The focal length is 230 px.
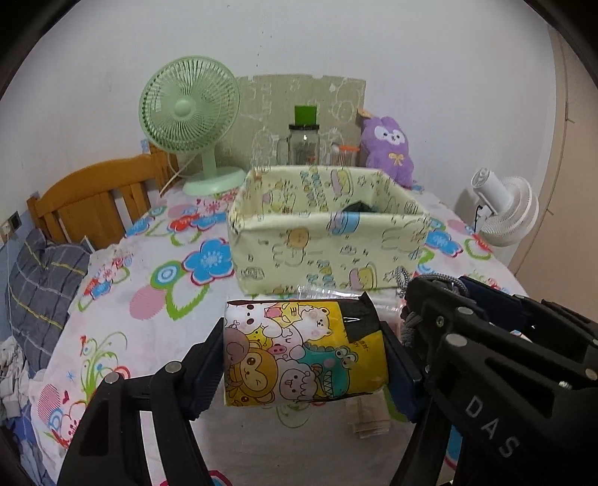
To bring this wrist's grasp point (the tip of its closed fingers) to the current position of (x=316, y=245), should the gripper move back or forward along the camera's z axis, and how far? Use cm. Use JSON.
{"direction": "forward", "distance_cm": 7.8}

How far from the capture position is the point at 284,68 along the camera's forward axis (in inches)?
17.91

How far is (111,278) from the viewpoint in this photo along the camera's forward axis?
0.26m

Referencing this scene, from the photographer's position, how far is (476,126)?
0.55 meters

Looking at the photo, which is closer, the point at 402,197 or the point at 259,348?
the point at 259,348

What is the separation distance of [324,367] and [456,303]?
0.211 ft

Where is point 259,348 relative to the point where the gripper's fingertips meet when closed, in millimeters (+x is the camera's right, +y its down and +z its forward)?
(-18, 2, -38)

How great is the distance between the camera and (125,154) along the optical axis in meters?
0.52

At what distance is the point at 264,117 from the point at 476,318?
658 mm

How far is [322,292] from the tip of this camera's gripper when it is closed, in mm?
95

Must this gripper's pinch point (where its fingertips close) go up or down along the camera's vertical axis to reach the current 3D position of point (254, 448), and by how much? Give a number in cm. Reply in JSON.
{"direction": "down", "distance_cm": 10.6}

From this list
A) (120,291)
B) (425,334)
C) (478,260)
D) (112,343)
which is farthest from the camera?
(478,260)

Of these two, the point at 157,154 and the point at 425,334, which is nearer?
the point at 425,334

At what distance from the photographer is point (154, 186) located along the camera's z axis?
2.002 ft

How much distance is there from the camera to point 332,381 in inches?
3.31

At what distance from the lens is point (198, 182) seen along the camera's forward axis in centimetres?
49.7

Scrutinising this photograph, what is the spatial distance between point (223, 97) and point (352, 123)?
0.39 m

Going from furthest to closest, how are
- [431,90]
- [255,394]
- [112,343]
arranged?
1. [431,90]
2. [112,343]
3. [255,394]

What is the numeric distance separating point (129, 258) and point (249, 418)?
30.9 centimetres

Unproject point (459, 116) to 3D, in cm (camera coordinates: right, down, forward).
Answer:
(54.4, -49.7, 53.1)

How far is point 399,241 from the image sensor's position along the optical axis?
0.695ft

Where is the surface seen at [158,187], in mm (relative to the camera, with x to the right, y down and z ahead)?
(-437, -227, 580)

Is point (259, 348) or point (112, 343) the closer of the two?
point (259, 348)

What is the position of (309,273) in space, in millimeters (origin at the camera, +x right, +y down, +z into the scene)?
(8, 12, 229)

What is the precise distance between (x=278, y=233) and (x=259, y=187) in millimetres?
146

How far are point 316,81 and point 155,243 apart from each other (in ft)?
1.84

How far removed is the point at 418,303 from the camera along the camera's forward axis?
0.362 feet
